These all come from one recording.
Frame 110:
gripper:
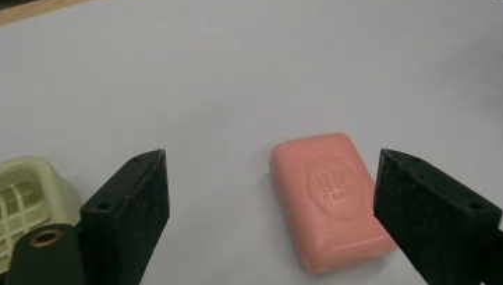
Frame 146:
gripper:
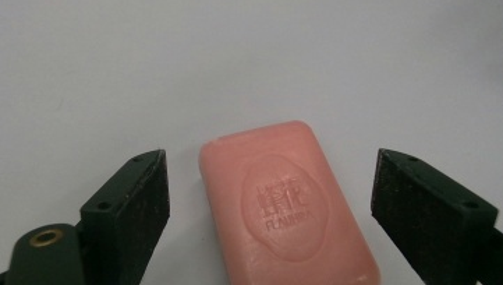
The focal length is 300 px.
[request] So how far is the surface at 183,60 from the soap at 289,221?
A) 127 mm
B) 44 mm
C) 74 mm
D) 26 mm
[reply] A)
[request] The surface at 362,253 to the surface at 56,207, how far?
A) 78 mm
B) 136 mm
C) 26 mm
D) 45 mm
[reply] B)
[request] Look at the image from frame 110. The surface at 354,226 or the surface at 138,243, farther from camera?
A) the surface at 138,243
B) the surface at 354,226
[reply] B)
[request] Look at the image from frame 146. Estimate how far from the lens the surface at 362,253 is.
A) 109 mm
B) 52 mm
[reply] A)
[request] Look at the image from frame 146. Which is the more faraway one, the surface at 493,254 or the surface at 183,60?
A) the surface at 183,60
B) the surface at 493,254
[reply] A)
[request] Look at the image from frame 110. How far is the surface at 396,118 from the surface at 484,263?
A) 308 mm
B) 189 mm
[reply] B)
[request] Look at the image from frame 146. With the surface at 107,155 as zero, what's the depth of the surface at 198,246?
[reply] -21 mm
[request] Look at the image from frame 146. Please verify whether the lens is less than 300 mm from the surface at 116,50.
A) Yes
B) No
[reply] A)
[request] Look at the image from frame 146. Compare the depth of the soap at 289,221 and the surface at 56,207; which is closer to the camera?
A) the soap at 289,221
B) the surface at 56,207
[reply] A)
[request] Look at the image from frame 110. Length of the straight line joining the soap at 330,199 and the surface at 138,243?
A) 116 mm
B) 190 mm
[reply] A)
